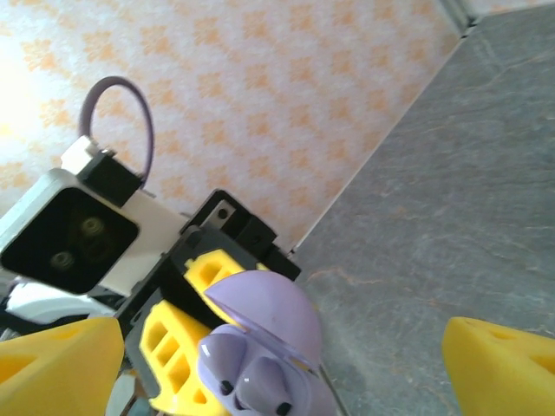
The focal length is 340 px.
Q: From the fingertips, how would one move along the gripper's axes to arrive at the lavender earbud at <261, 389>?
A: Left 0.2 in, down 0.3 in and back 0.4 in.
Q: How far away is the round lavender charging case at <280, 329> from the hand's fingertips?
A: 0.3 in.
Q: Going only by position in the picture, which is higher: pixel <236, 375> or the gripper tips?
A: The gripper tips.
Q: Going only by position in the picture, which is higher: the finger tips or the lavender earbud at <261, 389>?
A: The finger tips.
